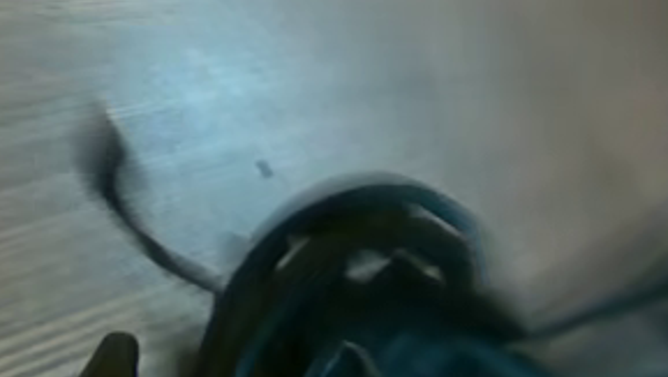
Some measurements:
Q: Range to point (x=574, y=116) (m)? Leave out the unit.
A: 0.503
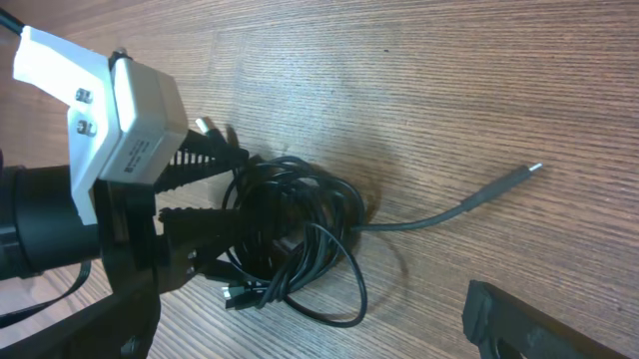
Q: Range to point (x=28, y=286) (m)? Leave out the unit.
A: 0.458
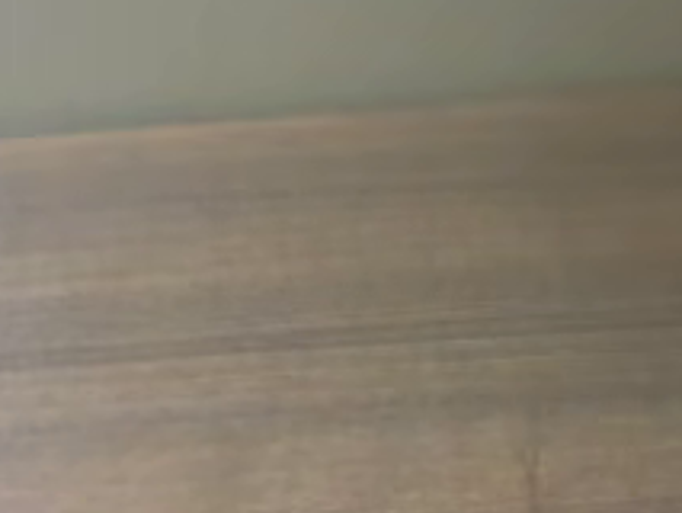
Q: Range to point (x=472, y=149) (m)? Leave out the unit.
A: 0.568
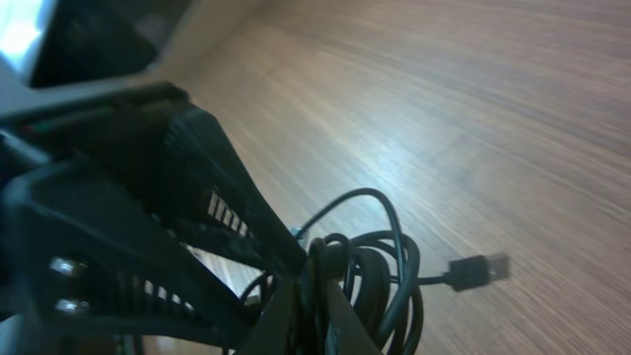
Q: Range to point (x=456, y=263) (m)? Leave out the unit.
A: 0.283
